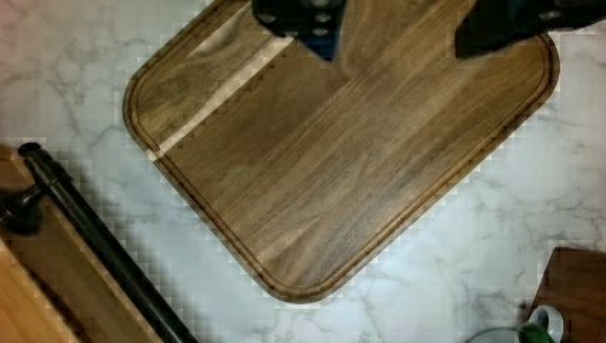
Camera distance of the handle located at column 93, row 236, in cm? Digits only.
37.8
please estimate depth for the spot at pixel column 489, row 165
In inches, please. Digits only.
18.0
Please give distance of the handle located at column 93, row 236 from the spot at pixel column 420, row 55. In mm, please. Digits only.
356
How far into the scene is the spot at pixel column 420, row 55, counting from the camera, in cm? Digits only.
45.8
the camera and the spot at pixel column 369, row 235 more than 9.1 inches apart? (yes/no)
yes
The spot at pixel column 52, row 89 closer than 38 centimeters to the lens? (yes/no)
no
